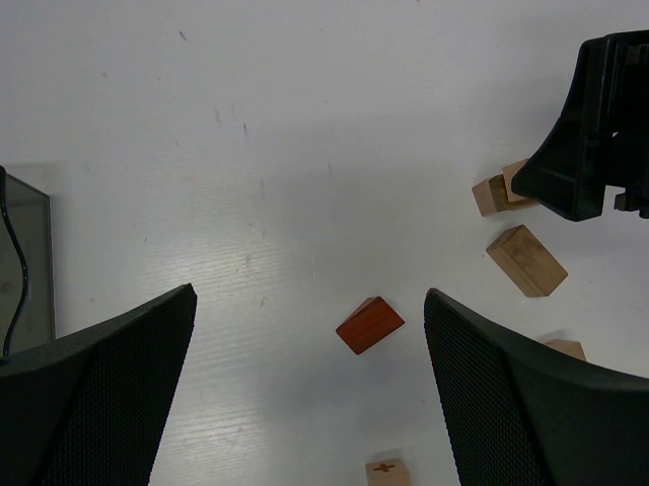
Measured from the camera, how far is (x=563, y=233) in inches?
14.92

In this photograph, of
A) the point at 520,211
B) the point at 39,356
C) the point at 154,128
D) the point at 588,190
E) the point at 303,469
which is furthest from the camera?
the point at 520,211

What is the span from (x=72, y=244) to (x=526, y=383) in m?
0.36

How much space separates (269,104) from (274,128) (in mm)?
23

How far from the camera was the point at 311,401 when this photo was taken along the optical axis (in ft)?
1.10

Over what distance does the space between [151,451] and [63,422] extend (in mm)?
45

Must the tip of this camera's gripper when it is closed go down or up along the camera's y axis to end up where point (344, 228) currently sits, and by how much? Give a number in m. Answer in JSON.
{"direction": "up", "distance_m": 0.033}

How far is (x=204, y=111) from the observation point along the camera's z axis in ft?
1.19

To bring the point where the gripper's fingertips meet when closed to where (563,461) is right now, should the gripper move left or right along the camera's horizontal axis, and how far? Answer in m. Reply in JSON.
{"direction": "right", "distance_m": 0.045}

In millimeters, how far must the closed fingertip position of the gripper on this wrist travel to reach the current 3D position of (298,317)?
200

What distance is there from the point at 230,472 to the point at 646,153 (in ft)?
1.17

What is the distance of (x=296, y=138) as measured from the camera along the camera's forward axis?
36.7cm

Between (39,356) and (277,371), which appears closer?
(39,356)

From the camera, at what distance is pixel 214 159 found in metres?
0.36

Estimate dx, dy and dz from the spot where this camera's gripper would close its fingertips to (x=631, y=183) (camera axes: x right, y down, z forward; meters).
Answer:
(0.176, -0.052, 0.067)

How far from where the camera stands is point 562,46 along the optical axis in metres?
0.41

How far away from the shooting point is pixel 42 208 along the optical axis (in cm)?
33.2

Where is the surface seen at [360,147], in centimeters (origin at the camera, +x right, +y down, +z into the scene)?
(3.5, -9.2, 37.1)

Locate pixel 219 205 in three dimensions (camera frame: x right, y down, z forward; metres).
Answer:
(-0.092, -0.036, 0.351)

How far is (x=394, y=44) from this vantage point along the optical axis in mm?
390

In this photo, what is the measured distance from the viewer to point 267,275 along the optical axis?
0.35m

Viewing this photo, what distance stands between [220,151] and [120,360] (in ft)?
0.95

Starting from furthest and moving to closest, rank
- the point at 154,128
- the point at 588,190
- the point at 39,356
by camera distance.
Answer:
1. the point at 154,128
2. the point at 588,190
3. the point at 39,356

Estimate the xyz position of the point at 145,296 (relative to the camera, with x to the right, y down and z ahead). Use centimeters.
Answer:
(-15.0, 4.3, 33.4)

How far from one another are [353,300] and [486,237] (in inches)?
5.49

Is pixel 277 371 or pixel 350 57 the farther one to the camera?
pixel 350 57

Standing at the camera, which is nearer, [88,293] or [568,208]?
[568,208]
